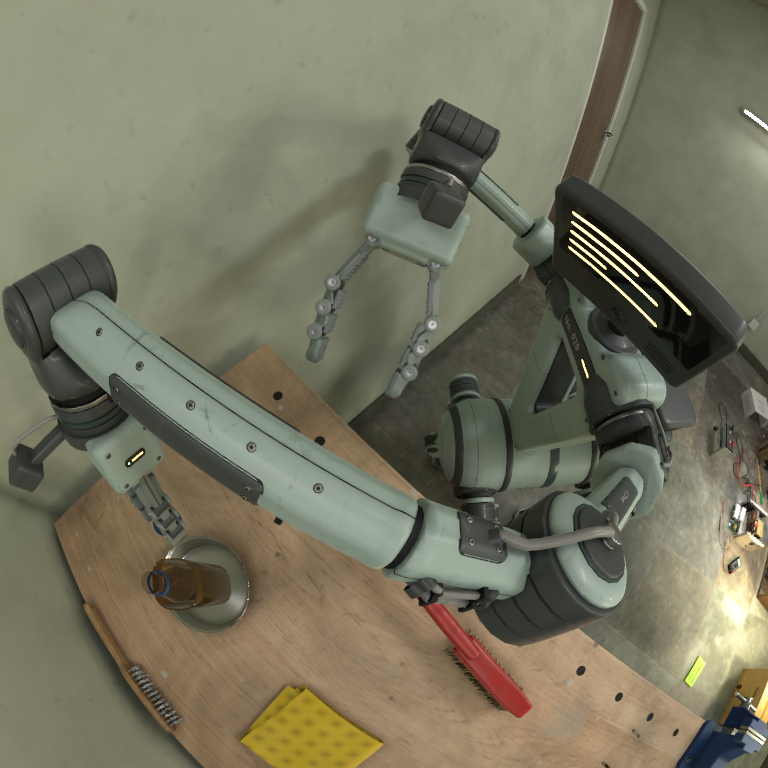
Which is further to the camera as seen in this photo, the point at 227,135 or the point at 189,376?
the point at 227,135

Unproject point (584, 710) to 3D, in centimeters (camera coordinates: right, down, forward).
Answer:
(32.9, 53.6, 31.0)

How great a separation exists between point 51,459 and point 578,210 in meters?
0.906

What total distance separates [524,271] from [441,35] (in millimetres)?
1771

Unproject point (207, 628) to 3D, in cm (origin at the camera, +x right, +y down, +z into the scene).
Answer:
(-25.5, 35.3, 36.3)

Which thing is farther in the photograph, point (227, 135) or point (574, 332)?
point (574, 332)

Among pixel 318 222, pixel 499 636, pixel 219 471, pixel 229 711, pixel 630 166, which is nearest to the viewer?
pixel 219 471

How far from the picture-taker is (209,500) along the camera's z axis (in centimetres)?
49.6

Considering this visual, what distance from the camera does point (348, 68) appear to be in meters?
0.399

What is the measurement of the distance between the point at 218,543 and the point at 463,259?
119.8 centimetres

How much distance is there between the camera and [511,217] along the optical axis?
57.5 centimetres

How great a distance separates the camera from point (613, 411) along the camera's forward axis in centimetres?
41.2

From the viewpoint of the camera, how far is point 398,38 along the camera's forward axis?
15.59 inches

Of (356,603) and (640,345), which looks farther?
(356,603)

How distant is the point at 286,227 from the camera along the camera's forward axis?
0.571 meters

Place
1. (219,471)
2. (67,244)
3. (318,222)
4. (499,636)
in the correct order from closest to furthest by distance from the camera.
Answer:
(219,471)
(499,636)
(67,244)
(318,222)

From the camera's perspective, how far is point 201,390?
0.131 m

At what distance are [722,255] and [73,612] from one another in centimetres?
384.1

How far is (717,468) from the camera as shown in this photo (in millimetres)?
1397

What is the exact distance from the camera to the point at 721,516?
48.73 inches

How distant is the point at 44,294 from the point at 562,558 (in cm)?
29.5

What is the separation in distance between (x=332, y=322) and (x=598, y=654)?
64.7 cm

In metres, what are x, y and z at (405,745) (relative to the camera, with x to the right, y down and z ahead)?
(0.032, 0.531, 0.304)
